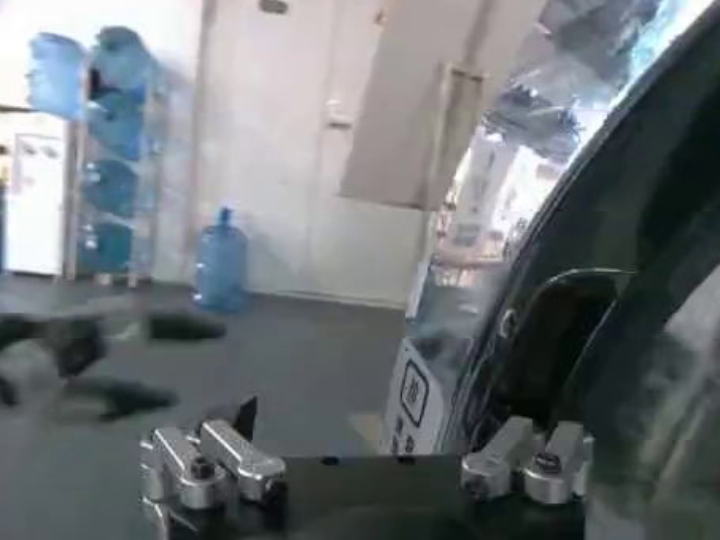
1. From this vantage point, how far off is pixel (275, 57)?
3.085 meters
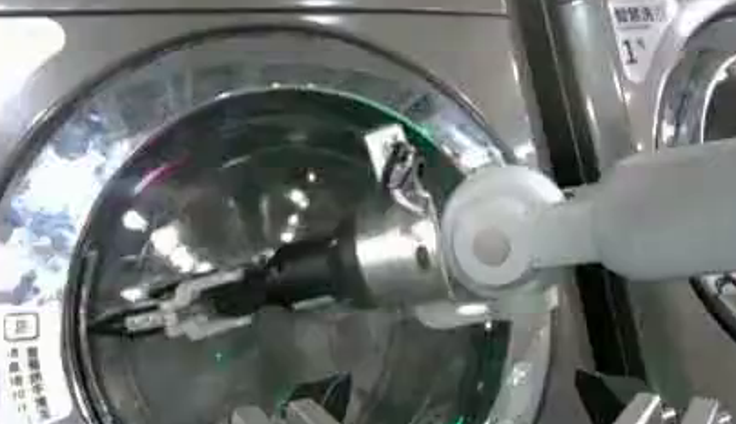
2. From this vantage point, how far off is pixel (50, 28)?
0.576 meters
